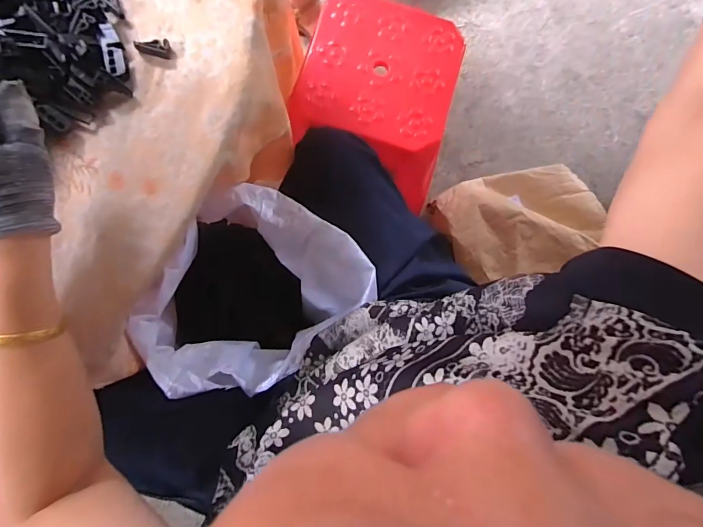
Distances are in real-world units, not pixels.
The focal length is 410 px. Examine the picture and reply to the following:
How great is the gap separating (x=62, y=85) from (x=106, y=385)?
0.955 feet

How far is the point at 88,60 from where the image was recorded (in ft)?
1.19

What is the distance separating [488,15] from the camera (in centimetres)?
123.7

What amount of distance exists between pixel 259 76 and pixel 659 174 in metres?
0.35

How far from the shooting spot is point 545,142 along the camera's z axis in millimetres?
1176

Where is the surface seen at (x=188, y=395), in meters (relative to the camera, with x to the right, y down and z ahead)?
(-0.191, 0.155, 0.485)

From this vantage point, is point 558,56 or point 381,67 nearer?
point 381,67

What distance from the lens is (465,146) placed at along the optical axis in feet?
3.94

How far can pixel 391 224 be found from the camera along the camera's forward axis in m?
0.58

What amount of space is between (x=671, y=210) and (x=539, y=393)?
0.14 m

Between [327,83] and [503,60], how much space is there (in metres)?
0.75

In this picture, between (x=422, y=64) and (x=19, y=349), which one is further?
(x=422, y=64)

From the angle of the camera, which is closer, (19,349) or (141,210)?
(19,349)

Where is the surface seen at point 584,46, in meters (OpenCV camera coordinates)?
(0.689, -0.644, 1.227)

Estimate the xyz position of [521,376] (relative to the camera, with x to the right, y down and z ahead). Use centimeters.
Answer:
(9.7, 6.5, 23.8)

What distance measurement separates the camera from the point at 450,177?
3.933ft

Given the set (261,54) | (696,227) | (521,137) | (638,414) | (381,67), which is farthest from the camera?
(521,137)

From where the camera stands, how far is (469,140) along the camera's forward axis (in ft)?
3.94

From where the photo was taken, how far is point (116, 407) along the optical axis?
0.43m

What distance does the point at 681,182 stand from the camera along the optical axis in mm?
257

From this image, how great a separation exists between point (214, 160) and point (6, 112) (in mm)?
147

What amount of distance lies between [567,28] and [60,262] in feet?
4.70

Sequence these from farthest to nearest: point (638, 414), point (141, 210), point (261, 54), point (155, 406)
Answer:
point (155, 406) > point (261, 54) > point (141, 210) > point (638, 414)
